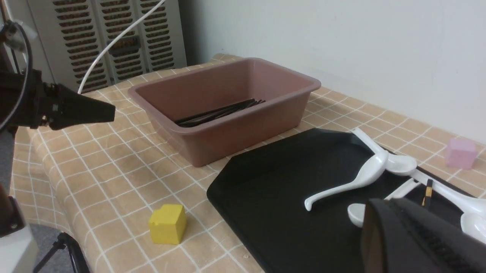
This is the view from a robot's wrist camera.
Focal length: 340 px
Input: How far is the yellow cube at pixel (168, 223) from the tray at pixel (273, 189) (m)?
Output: Somewhere around 0.170 m.
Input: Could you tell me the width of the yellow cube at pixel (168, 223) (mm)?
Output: Somewhere near 49 mm.
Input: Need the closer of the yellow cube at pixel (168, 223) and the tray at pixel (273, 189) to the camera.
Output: That would be the yellow cube.
